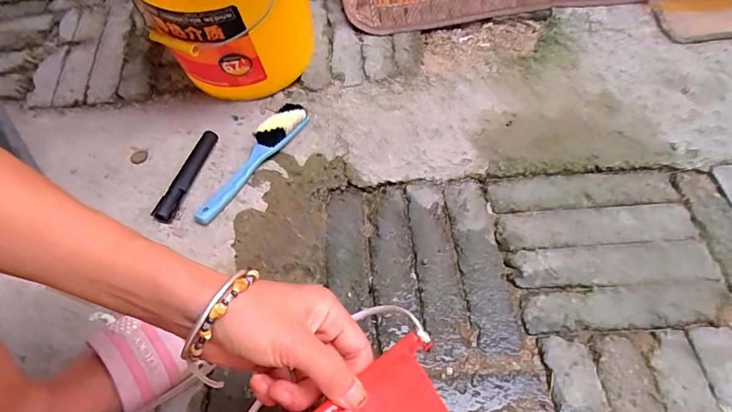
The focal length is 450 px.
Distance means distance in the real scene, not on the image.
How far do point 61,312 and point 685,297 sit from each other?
0.71 meters

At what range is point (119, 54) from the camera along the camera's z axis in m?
0.80

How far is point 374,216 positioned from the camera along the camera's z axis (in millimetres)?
591

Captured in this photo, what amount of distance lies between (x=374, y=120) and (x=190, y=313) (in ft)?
1.59

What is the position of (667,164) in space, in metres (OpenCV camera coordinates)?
(0.405, -0.055, 0.602)

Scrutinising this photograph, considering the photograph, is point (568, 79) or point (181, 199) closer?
point (181, 199)

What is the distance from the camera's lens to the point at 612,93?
0.69 m

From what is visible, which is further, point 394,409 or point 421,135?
point 421,135

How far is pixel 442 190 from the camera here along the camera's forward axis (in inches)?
23.58

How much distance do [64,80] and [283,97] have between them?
15.20 inches

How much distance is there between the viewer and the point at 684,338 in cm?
48.2

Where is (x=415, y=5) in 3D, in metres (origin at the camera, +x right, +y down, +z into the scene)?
(0.089, -0.357, 0.795)

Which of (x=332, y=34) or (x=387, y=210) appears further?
(x=332, y=34)

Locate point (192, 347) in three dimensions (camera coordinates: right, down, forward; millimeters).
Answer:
(-102, 83, 264)

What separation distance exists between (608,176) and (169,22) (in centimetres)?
62.4

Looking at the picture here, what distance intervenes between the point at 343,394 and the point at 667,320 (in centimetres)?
42.0

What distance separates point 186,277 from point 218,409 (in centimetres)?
25.9

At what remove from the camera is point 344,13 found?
31.08 inches

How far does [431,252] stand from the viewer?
54.9cm

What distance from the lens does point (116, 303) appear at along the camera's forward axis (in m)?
0.27

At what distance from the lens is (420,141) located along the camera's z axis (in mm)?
647

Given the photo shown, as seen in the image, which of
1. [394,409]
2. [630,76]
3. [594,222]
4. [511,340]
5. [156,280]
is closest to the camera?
[156,280]

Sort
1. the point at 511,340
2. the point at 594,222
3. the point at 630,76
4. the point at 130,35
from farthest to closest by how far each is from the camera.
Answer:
the point at 130,35, the point at 630,76, the point at 594,222, the point at 511,340
